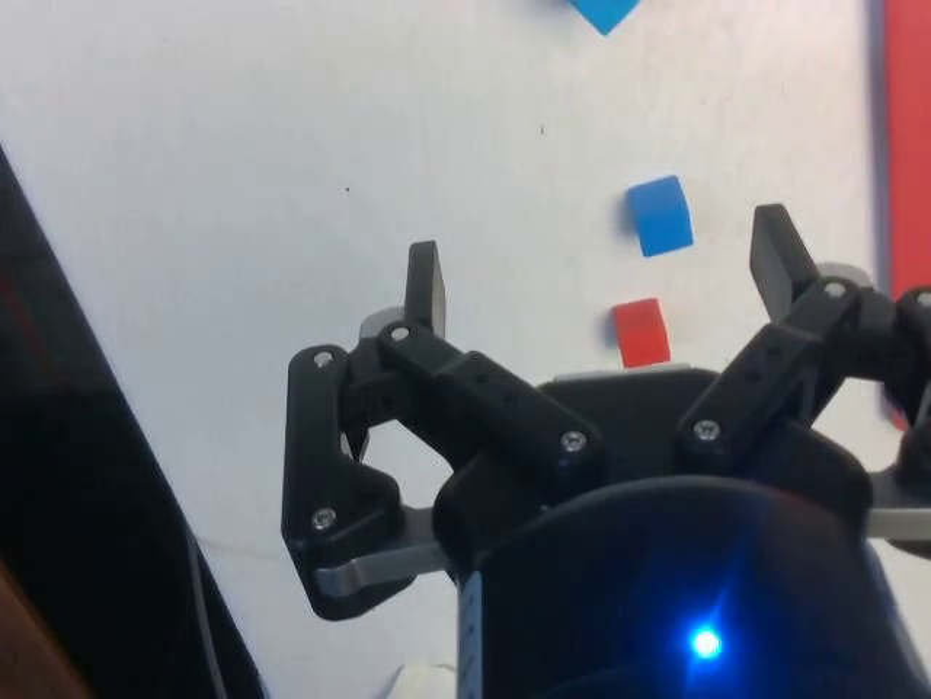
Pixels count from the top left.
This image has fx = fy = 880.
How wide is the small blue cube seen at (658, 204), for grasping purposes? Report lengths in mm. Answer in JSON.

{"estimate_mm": 29}

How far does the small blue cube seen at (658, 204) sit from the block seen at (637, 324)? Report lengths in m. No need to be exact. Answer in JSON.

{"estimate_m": 0.08}

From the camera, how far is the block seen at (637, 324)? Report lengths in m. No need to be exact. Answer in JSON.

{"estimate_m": 0.54}

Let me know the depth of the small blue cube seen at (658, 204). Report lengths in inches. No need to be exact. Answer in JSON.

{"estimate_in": 19}

